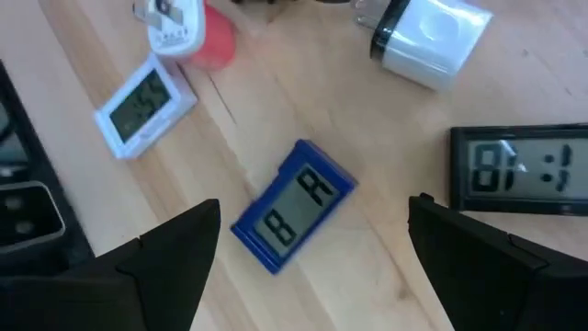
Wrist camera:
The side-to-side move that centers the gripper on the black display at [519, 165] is 8.0 cm right.
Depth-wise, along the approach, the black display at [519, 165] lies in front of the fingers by 1.7 cm.
